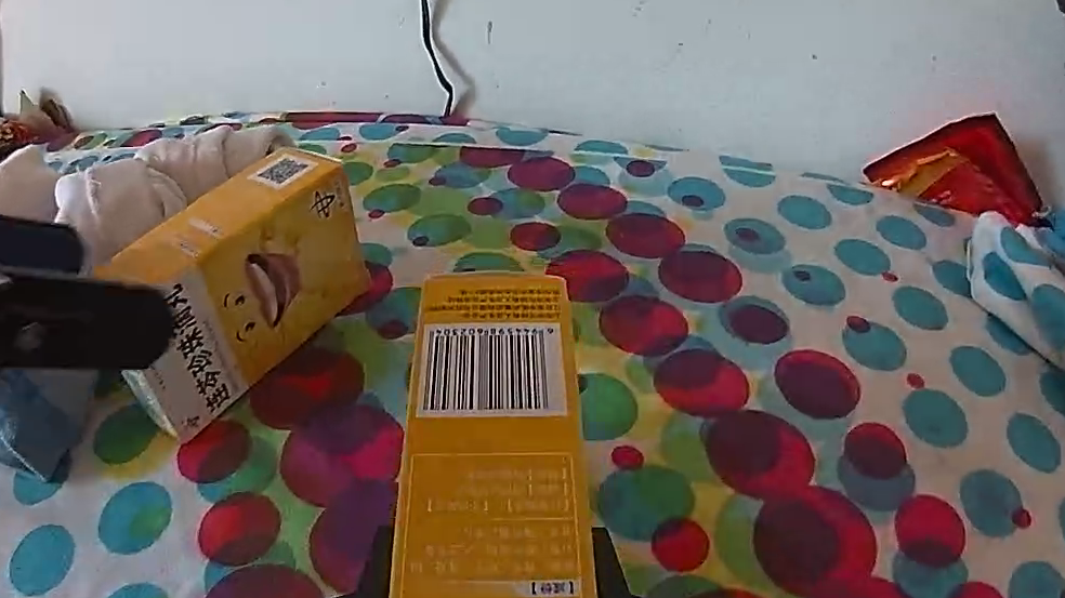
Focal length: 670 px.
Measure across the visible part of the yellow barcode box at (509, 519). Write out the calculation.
Actual span ≈ 2.7 cm
Endpoints: (396, 519), (588, 519)
Span in the image = 588 − 396 = 192 px
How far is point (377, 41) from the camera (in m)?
0.29
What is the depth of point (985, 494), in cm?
14.7
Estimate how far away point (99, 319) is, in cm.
11.2
